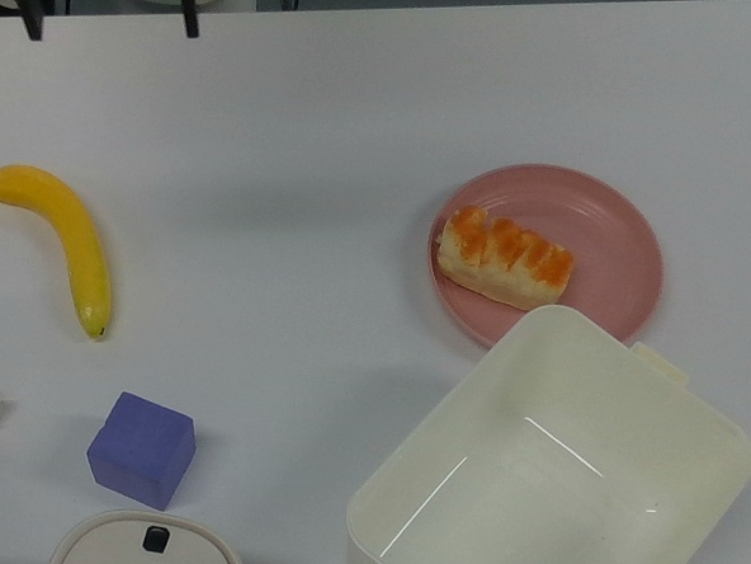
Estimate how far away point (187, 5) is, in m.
0.640
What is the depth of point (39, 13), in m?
0.662
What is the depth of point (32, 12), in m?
0.646
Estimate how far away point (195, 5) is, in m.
0.646
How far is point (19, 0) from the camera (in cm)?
63.7
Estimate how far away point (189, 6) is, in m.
0.640
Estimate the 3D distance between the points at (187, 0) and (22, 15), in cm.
9.9
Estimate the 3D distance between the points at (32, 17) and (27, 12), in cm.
0.5
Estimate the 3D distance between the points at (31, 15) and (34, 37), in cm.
1.8
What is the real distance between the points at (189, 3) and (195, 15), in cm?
1.7
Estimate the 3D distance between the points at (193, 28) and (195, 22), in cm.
0.4
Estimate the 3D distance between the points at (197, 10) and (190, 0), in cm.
1.4
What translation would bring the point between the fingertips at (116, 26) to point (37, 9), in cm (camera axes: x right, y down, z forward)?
-4.4, -0.4, -1.5
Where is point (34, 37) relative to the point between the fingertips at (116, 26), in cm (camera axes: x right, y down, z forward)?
-4.7, 0.9, -0.6
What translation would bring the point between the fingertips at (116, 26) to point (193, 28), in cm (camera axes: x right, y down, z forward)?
4.7, 0.6, -1.4
